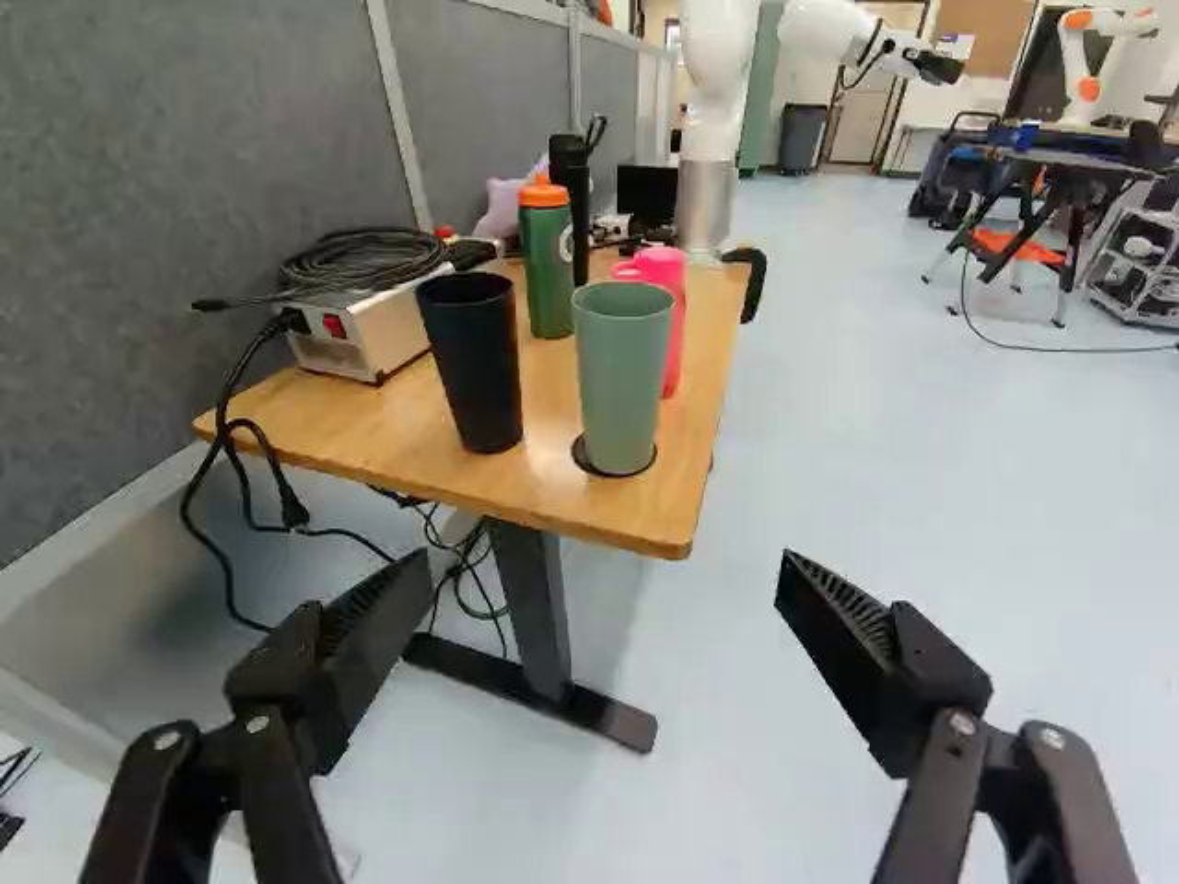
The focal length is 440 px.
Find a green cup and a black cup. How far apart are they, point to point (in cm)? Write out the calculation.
Green cup: at (623, 374), depth ≈ 36.9 cm
Black cup: at (474, 360), depth ≈ 39.8 cm
Offset in the image plane ≈ 13.5 cm
Depth offset = 39.8 - 36.9 = 2.9 cm
Straight-line distance = sqrt(offset in the image plane^2 + depth offset^2) = sqrt(13.5^2 + 2.9^2) = 13.8 cm
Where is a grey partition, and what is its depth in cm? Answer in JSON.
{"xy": [223, 203], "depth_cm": 54.0}
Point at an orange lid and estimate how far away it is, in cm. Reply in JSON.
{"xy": [544, 196], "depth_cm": 57.9}
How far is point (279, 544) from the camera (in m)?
0.713
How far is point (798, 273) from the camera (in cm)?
322.3
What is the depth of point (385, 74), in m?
0.724
